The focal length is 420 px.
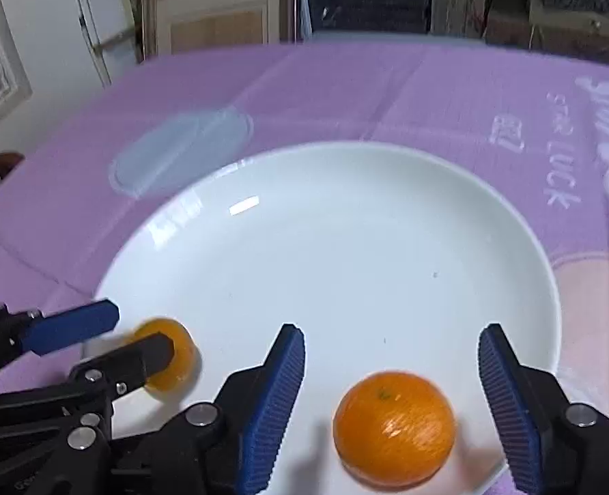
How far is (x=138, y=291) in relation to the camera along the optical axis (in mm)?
254

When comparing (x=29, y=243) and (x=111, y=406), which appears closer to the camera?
(x=111, y=406)

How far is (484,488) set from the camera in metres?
0.125

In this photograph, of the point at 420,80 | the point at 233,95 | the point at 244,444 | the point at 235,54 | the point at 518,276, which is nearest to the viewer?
the point at 244,444

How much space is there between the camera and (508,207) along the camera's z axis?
216mm

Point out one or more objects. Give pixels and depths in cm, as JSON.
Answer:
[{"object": "deeper orange fruit", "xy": [395, 429], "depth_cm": 13.9}, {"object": "yellowish orange", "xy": [183, 364], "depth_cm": 20.0}]

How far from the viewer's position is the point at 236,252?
0.922 ft

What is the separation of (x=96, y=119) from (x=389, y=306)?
52.4cm

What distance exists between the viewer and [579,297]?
20.7 cm

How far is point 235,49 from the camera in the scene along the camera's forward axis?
24.34 inches

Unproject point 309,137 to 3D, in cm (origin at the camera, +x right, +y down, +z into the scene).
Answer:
(0.3, -10.1, 37.8)

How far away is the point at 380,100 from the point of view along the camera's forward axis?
0.407 meters

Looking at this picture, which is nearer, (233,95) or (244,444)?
(244,444)

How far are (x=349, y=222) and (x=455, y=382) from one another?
129 mm

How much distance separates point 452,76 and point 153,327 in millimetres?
402

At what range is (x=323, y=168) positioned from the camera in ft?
0.959

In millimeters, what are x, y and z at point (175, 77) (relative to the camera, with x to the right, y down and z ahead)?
(-208, -253, 587)

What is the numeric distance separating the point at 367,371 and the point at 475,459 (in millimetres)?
74
